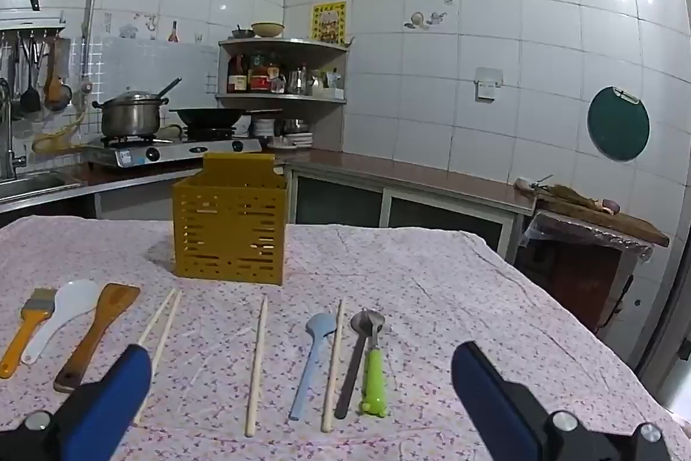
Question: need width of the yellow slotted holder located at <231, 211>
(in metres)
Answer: 0.152 metres

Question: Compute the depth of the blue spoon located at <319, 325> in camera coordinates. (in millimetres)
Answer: 392 millimetres

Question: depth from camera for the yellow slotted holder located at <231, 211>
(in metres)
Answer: 0.465 metres

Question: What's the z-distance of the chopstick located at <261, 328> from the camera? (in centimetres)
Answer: 38.5 centimetres

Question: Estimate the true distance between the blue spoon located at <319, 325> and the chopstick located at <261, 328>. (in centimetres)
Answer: 6.5 centimetres

